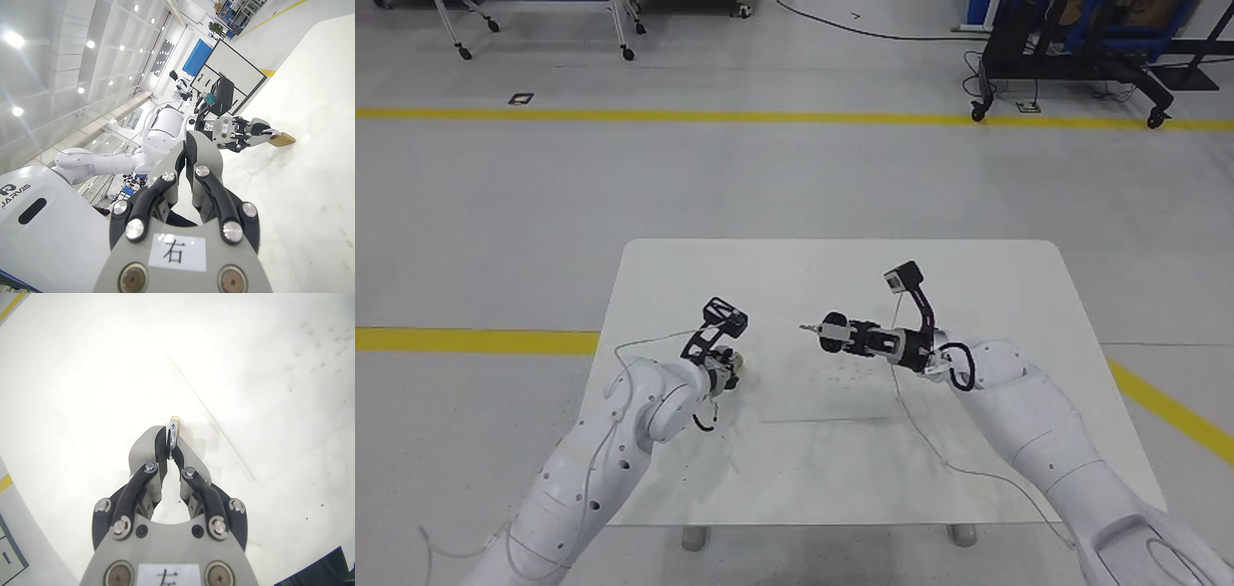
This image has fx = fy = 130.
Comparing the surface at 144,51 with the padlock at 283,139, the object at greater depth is the surface at 144,51.
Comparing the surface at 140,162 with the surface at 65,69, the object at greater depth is the surface at 65,69.
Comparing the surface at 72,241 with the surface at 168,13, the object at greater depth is the surface at 168,13.
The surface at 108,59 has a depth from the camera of 3.6 meters.
